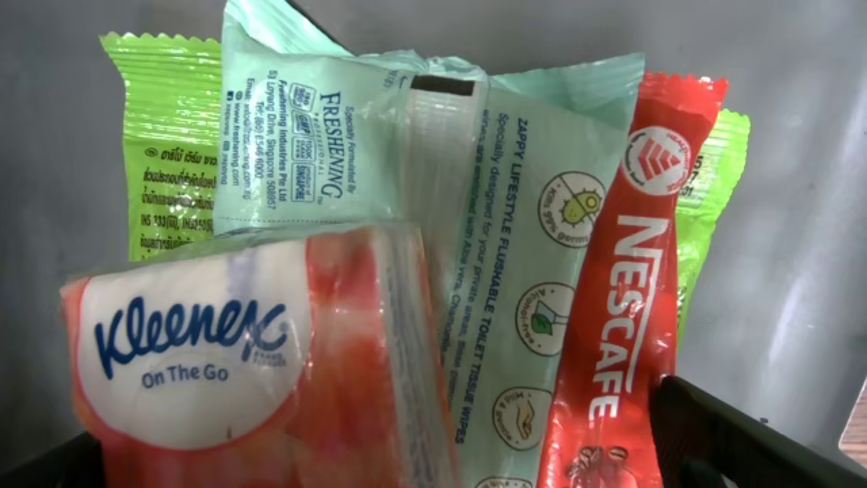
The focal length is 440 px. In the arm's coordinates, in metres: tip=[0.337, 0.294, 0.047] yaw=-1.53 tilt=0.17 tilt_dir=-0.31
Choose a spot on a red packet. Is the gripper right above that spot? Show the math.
Red packet: pixel (621, 331)
Spot straight below the gripper: (425, 336)
Offset right in the picture ≈ 0.039 m
Offset up in the picture ≈ 0.018 m
Picture right, in the arm's axes = (cos(yaw), sin(yaw)) = (cos(-1.53), sin(-1.53)) = (0.041, -0.999)
Picture up, in the arm's axes = (-sin(yaw), cos(yaw)) = (0.999, 0.041)
Move = offset right × picture right + offset up × picture up = 0.039 × (0.041, -0.999) + 0.018 × (0.999, 0.041) = (0.020, -0.038) m
Target = tip + move = (0.337, 0.294) + (0.020, -0.038) = (0.357, 0.256) m
Distance to move = √(0.020² + (-0.038)²) = 0.043 m
Lined up (within 0.02 m)? 0.043 ≥ 0.02, so no
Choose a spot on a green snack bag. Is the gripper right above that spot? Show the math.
Green snack bag: pixel (167, 65)
Spot straight below the gripper: (425, 336)
Offset right in the picture ≈ -0.057 m
Offset up in the picture ≈ 0.069 m
Picture right, in the arm's axes = (cos(yaw), sin(yaw)) = (cos(-1.53), sin(-1.53)) = (0.041, -0.999)
Picture up, in the arm's axes = (-sin(yaw), cos(yaw)) = (0.999, 0.041)
Move = offset right × picture right + offset up × picture up = -0.057 × (0.041, -0.999) + 0.069 × (0.999, 0.041) = (0.067, 0.060) m
Target = tip + move = (0.337, 0.294) + (0.067, 0.060) = (0.404, 0.354) m
Distance to move = √(0.067² + 0.060²) = 0.090 m
Lined up (within 0.02 m)? 0.090 ≥ 0.02, so no
